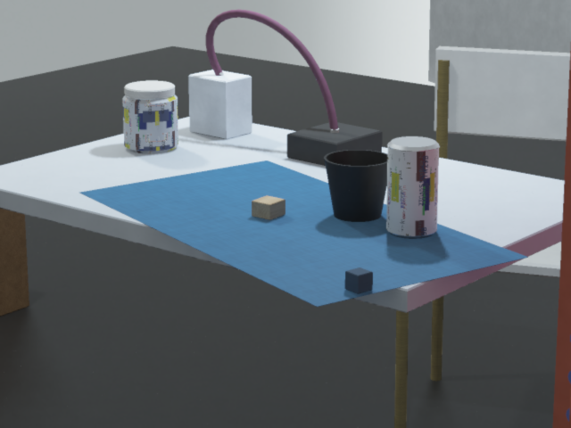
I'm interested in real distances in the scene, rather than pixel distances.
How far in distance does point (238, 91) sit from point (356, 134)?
9.41 inches

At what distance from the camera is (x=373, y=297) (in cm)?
193.0

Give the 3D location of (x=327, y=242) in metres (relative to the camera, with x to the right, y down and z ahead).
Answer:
(0.054, 0.036, 2.075)

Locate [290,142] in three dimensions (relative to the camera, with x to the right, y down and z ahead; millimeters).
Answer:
(8, -110, 2483)

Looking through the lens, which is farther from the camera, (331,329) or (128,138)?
(331,329)

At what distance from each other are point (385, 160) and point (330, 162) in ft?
0.285

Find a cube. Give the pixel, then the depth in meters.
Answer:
(359, 280), 1.874 meters

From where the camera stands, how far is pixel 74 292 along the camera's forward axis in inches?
186.84

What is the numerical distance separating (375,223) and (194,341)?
2.255 meters

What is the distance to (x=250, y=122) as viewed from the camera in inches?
104.14

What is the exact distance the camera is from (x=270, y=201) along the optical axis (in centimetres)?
217.5

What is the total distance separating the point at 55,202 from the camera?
2259 millimetres

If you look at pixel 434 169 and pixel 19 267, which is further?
pixel 19 267

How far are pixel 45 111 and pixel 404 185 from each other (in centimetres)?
518.1

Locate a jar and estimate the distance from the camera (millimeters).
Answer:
(150, 117), 2501 millimeters

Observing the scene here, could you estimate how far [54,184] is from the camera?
7.719 ft

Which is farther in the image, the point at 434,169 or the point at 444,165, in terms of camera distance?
the point at 444,165

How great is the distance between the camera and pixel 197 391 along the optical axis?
4.020 meters

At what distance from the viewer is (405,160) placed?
2056mm
